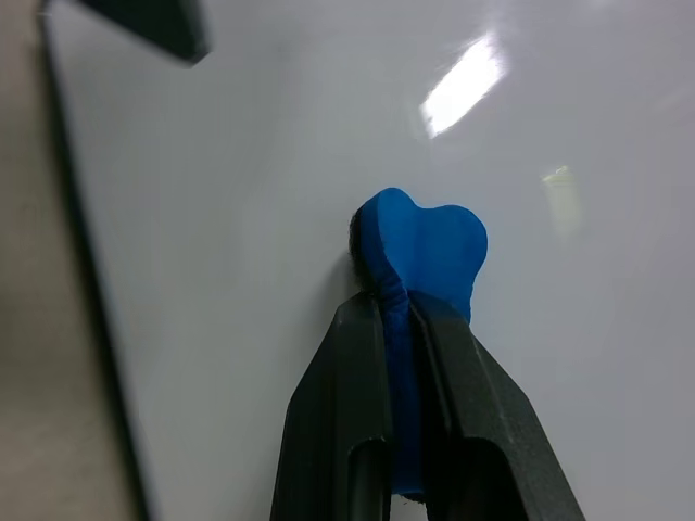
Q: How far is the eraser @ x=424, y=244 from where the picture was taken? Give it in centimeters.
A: approximately 10.5 cm
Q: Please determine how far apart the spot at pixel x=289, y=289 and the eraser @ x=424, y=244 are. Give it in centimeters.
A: approximately 3.7 cm
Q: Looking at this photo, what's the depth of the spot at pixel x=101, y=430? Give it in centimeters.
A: approximately 11.8 cm
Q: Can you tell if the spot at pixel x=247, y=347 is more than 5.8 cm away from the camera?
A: yes
